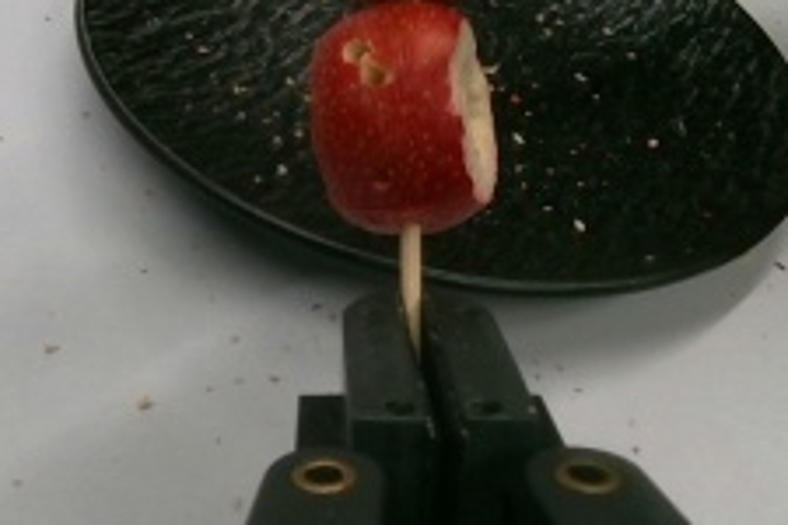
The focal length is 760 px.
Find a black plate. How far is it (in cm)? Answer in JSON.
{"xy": [649, 110], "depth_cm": 22.5}
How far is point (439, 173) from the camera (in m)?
0.090
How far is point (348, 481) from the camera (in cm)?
7.2
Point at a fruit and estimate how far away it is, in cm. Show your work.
Location: (401, 106)
Edges: (389, 4), (413, 223)
Size in the image = √((413 - 389)² + (223 - 4)²) = 220 px
True size ≈ 2.6 cm
Depth = focal length × true size / size in the image = 760 × 2.6 / 220 = 9.0 cm
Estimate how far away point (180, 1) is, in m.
0.218
